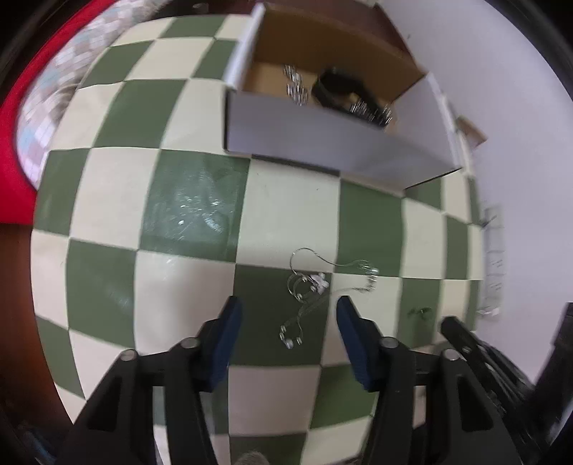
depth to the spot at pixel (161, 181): 136 millimeters
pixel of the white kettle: white kettle not visible
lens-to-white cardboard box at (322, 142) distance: 129 millimeters
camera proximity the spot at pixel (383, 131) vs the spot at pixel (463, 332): the spot at pixel (383, 131)
